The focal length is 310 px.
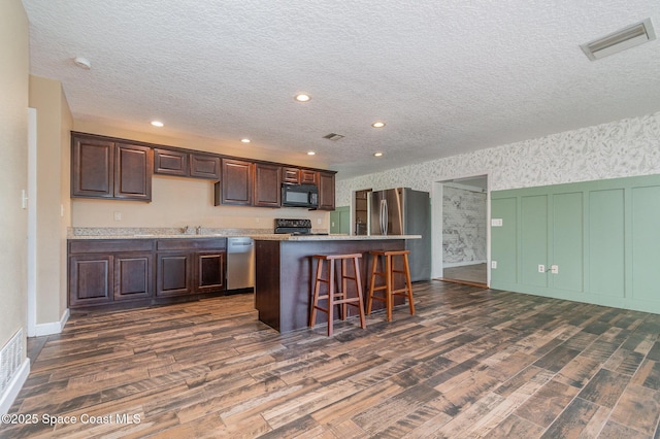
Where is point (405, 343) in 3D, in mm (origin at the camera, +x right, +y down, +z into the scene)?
(640, 1049, 2580)

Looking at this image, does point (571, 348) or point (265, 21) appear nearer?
point (265, 21)

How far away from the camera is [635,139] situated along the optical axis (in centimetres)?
370

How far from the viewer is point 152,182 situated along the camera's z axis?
14.3 ft

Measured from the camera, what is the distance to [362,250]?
355 cm

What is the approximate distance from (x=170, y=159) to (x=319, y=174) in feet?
8.22

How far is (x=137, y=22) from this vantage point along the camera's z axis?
6.68 ft

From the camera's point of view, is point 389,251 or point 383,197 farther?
point 383,197

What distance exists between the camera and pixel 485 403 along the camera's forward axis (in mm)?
1707

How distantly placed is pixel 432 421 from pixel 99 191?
431 cm

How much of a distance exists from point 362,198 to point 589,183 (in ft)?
14.5

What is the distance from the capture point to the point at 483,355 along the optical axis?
2.35 meters

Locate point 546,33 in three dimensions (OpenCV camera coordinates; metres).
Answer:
(1.51, -1.30, 2.13)

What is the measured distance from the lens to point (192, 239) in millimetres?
4211

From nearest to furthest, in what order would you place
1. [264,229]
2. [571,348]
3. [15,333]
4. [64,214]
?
[15,333], [571,348], [64,214], [264,229]

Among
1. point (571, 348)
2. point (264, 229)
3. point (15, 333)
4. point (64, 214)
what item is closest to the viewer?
point (15, 333)

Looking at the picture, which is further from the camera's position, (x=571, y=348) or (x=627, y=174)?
(x=627, y=174)

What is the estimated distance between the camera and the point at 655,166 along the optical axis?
140 inches

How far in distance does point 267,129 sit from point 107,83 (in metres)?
1.80

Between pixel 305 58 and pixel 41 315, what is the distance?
10.9 ft

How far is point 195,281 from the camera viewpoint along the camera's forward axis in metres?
4.19

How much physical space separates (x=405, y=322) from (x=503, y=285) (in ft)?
8.67

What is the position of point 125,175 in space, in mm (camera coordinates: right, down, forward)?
(-2686, -575, 4012)
